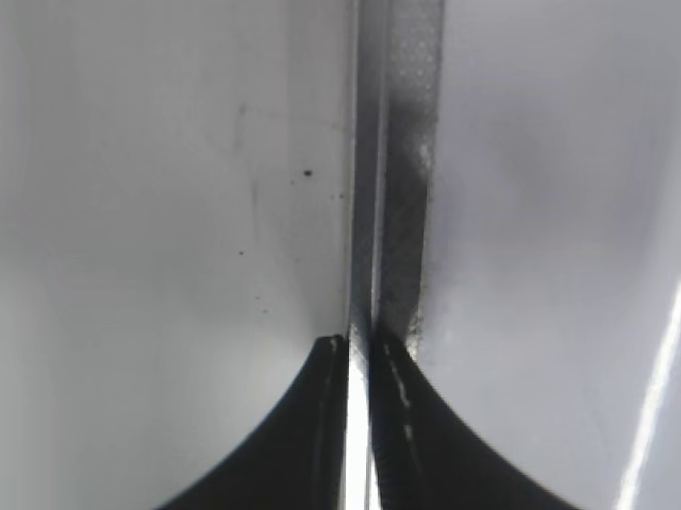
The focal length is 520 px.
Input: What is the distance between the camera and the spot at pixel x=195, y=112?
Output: Around 103 mm
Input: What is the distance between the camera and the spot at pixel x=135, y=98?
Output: Around 101 mm
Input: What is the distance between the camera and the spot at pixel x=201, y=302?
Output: Around 118 mm
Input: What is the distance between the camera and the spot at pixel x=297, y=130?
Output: Around 105 mm
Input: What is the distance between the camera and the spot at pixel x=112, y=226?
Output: Around 110 mm
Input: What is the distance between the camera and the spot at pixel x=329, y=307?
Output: Around 120 mm
